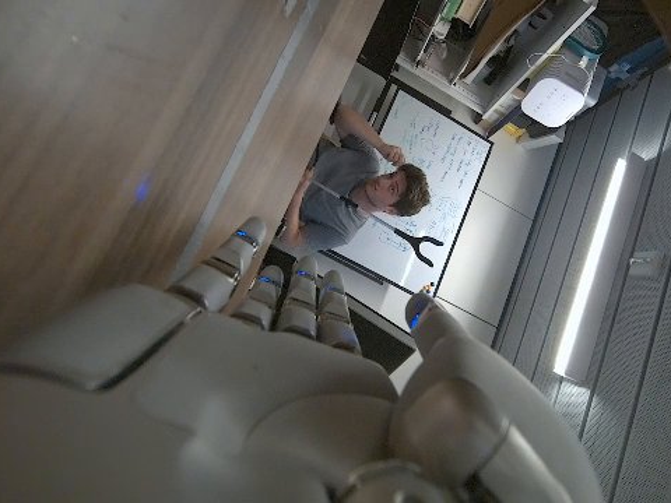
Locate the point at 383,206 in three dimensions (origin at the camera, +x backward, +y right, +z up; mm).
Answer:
(-1449, 232, 196)

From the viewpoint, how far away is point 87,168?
0.349ft

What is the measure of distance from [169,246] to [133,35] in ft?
0.334

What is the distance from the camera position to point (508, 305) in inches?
90.70

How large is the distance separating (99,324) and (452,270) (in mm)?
2487

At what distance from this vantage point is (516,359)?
78.47 inches

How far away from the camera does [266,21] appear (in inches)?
6.95

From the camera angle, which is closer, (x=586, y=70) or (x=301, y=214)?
(x=301, y=214)

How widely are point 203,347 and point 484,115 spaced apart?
2674 mm

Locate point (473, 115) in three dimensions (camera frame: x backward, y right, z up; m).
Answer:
(-2.421, 1.108, 1.005)

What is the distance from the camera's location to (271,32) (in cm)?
18.8

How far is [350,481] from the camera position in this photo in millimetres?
58

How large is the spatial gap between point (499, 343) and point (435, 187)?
1180 millimetres

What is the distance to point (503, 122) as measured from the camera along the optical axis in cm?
229.4

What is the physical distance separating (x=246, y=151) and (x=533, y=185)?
2862 millimetres

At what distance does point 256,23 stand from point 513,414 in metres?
0.193

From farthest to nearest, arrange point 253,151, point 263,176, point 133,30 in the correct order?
point 263,176
point 253,151
point 133,30

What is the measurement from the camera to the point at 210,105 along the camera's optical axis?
0.159 metres

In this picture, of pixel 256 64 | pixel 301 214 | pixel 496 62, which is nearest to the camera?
pixel 256 64

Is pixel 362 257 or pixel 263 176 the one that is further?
pixel 362 257

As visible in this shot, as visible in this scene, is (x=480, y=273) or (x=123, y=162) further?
(x=480, y=273)

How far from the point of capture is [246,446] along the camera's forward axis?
6.0 centimetres

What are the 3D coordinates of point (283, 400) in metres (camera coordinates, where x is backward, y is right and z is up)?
(-0.062, -0.010, -0.028)
